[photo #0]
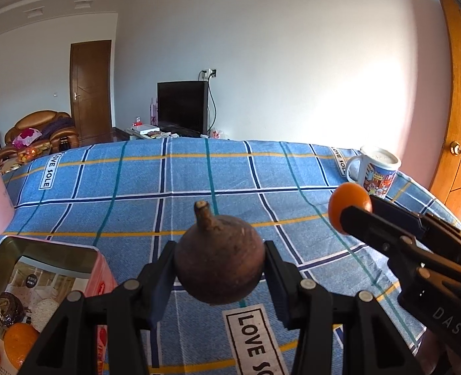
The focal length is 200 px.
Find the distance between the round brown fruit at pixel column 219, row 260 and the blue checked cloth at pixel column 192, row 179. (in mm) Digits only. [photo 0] 247
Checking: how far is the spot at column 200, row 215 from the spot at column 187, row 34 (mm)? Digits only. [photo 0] 2132
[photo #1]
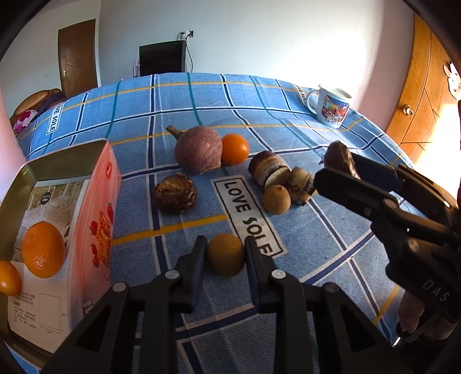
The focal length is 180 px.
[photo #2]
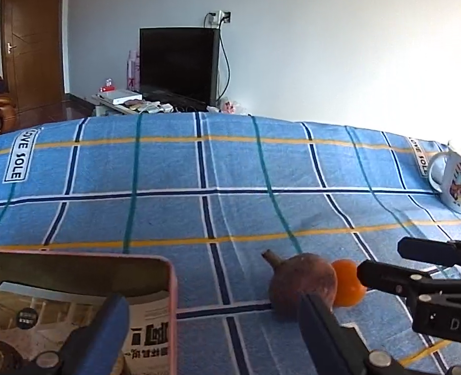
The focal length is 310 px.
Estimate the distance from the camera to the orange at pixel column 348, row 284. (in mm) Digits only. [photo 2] 206
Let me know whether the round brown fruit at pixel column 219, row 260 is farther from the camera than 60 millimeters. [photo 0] Yes
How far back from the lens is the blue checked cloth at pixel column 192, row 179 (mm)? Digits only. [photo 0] 320
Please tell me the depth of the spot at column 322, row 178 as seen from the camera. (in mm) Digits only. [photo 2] 385
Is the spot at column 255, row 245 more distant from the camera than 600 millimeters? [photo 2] No
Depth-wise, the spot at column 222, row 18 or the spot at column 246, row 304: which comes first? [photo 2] spot at column 246, row 304
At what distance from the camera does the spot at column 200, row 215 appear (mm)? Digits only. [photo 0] 88
